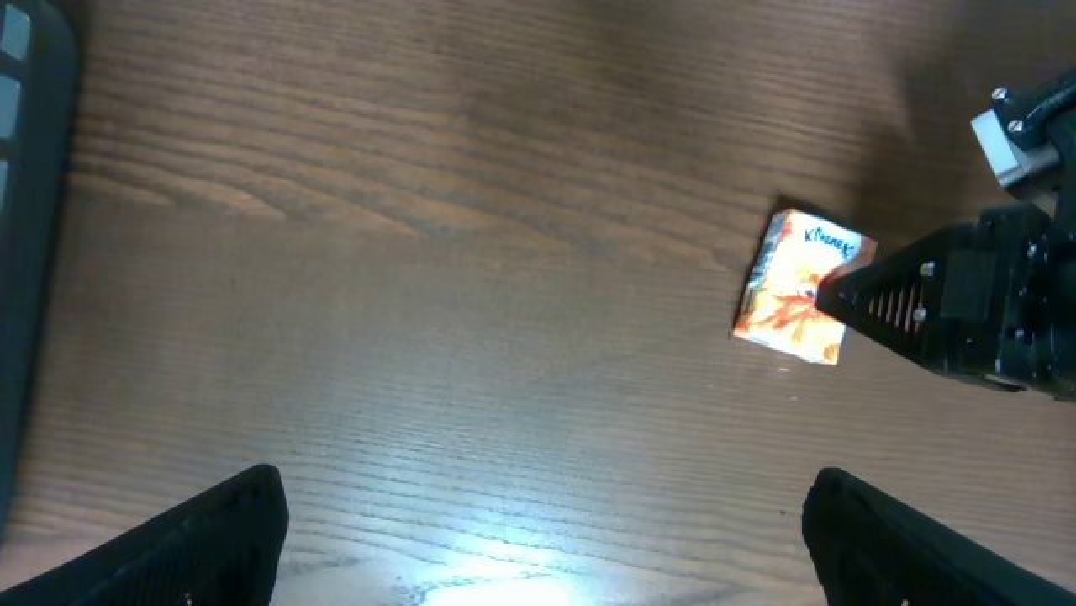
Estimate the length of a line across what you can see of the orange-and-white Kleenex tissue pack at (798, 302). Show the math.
Physical size ≈ 7.6 cm
Edges: (782, 350), (827, 221)
Size in pixels = √((827 − 782)² + (350 − 221)²) = 137 px
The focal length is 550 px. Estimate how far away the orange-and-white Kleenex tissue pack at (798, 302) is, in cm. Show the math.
Depth = focal length × physical size / size in pixels = 550 × 7.6 / 137 = 30.5 cm
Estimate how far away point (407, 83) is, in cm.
30.5
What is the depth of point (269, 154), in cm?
30.0
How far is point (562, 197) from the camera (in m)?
0.31
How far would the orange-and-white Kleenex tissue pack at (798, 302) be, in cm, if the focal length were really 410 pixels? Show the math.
Depth = focal length × physical size / size in pixels = 410 × 7.6 / 137 = 22.7 cm
